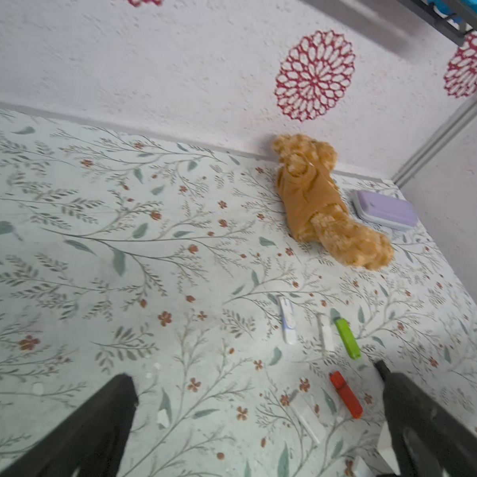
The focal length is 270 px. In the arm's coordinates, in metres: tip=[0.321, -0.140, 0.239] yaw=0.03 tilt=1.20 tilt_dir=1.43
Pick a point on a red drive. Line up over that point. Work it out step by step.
Red drive: pixel (347, 393)
Spot straight below the gripper: (169, 443)
Error right in the image: about 0.232 m
Error up in the image: about 0.059 m
Image right, in the arm's axes = (cos(yaw), sin(yaw)) = (cos(0.03), sin(0.03)) = (1.000, 0.030)
Image up, in the arm's axes = (-sin(yaw), cos(yaw)) = (-0.030, 1.000)
Move = error right * image right + error up * image up = 0.232 * (1.000, 0.030) + 0.059 * (-0.030, 1.000) = (0.230, 0.066) m
Target = tip + move = (0.321, -0.140) + (0.230, 0.066) = (0.551, -0.074) m
Distance to move = sqrt(0.230^2 + 0.066^2) = 0.239 m
Lined up before moving (within 0.02 m)? 0.239 >= 0.02, so no
